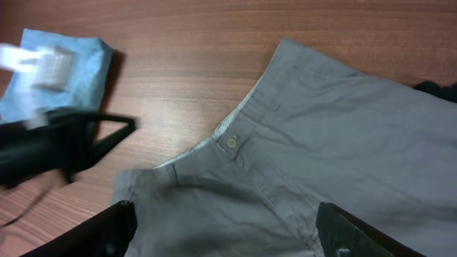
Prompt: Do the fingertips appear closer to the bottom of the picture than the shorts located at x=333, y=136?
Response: yes

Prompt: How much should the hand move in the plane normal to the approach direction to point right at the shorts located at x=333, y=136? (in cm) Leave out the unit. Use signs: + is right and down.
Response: [15.7, 8.2]

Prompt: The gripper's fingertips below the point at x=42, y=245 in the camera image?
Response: no

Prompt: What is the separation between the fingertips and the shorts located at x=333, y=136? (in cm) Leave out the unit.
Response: 29.4

